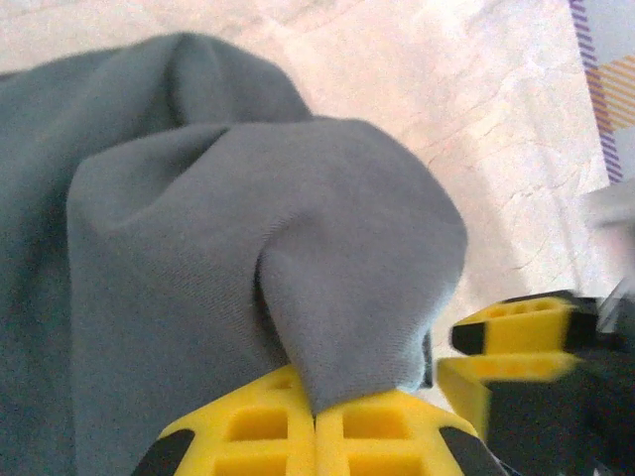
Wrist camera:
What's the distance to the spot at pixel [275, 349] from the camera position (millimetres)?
Close to 93 mm.
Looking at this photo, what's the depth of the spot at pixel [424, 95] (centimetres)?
I'd estimate 30.1 cm.
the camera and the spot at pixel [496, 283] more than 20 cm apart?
yep
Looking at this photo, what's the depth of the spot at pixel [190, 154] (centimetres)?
It's about 13.7 cm away.
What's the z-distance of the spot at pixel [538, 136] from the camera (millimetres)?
Close to 391 mm.
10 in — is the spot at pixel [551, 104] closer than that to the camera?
nope
